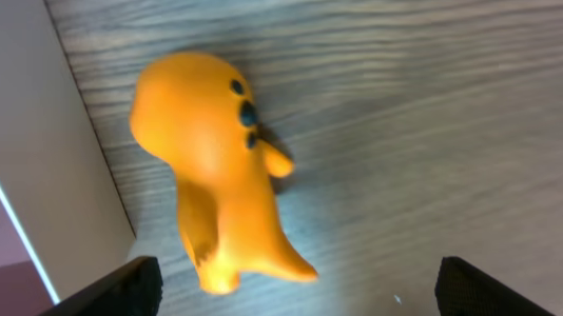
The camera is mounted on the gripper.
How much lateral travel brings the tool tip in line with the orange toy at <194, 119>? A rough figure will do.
5 centimeters to the left to line up with the orange toy at <194, 119>.
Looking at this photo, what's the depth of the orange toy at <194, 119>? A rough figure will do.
It's 16 centimeters away.
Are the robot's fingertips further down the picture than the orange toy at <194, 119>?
Yes.
